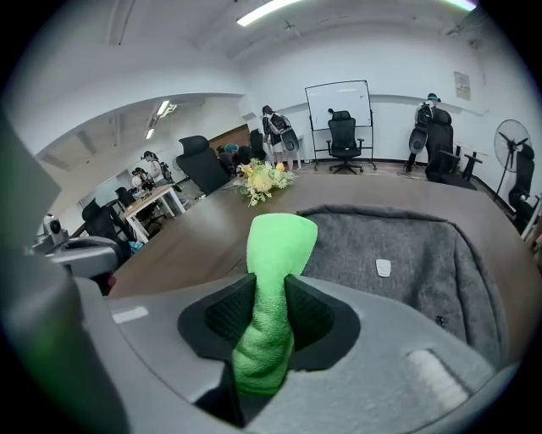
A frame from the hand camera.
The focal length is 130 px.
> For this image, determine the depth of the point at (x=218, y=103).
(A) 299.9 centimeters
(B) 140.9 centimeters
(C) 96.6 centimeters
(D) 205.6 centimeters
A
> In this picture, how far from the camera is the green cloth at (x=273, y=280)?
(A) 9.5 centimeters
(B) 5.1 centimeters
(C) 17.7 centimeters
A
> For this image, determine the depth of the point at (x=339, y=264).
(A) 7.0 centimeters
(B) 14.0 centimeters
B
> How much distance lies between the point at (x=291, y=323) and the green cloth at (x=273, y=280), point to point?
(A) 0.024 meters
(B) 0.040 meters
B
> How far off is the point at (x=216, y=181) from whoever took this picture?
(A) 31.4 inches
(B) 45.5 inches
B
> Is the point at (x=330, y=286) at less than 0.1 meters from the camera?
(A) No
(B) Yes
B
